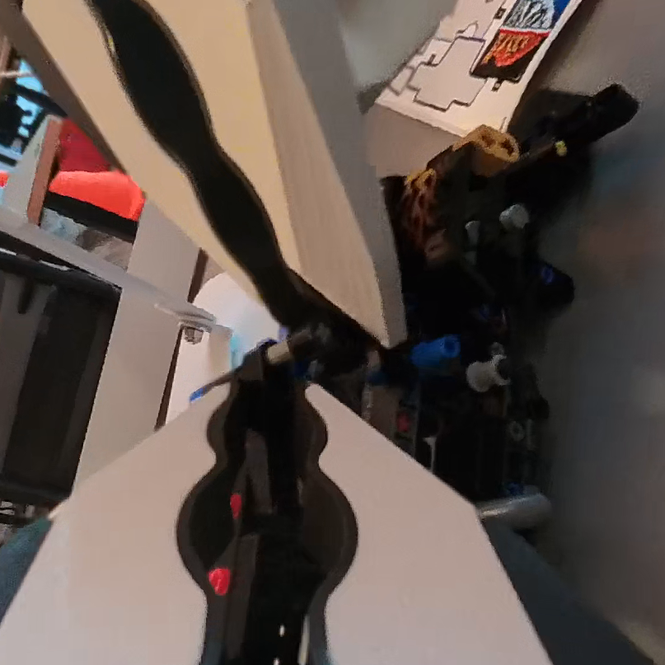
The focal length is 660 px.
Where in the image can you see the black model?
(248, 531)

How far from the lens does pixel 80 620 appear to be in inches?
2.78

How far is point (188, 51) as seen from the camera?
0.395 feet

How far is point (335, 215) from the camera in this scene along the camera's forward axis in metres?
0.123

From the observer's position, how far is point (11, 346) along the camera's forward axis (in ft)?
4.236

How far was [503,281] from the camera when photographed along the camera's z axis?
0.580 feet
